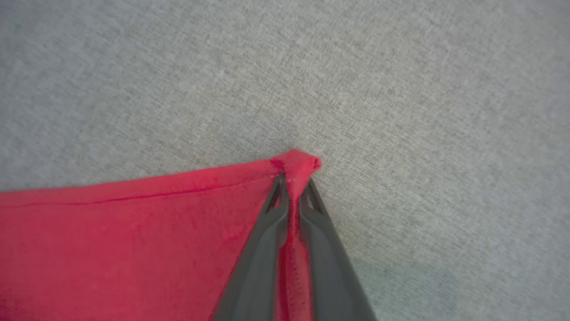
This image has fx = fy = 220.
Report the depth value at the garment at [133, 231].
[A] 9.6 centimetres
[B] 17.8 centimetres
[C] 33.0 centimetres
[A]
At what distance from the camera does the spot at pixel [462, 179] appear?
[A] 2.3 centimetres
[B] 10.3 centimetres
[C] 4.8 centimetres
[B]
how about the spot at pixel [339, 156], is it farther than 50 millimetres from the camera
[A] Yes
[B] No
[A]
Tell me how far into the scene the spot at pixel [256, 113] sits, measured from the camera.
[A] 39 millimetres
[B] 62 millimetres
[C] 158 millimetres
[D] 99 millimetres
[D]
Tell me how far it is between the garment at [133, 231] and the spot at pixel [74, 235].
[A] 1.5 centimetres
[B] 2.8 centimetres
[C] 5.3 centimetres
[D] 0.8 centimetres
[B]
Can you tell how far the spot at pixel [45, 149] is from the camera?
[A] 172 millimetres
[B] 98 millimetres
[B]
